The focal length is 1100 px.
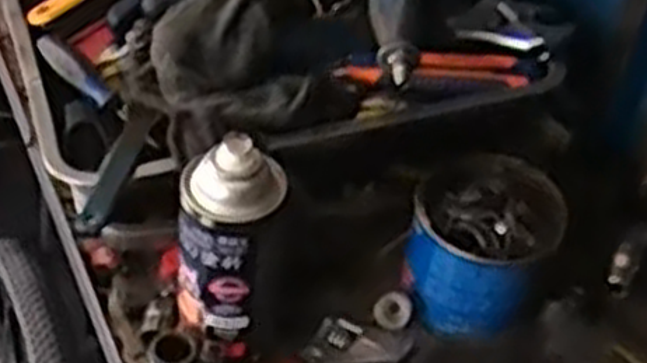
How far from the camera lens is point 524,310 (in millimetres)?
809

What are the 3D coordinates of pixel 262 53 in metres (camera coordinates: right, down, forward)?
(-0.044, -0.092, 0.804)

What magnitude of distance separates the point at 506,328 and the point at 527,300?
1.22 inches

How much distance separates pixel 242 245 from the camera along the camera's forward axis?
0.653m

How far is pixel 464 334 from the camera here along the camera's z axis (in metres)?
0.787

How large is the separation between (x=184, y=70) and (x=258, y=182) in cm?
16.7

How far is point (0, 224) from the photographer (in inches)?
44.79

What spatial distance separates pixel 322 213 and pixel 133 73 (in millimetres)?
176

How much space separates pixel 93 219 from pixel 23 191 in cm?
44.1

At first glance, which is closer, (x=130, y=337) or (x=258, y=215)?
(x=258, y=215)

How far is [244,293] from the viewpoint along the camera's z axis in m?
0.682

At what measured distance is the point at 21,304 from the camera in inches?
45.77

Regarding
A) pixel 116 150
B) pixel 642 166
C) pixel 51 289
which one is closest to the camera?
pixel 116 150

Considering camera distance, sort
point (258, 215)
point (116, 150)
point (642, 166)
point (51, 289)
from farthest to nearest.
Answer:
point (51, 289) → point (642, 166) → point (116, 150) → point (258, 215)

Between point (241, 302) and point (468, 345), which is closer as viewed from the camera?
point (241, 302)

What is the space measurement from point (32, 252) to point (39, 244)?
0.57 inches

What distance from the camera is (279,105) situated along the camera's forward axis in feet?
2.565

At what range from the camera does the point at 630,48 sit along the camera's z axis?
2.698 ft

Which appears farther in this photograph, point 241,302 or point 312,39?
point 312,39

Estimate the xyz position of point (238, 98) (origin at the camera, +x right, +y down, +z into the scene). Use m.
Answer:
(-0.059, -0.057, 0.765)

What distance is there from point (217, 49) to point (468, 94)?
0.183 metres

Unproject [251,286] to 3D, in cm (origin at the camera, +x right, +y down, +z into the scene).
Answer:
(-4.4, 6.5, 67.9)

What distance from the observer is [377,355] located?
2.515 feet
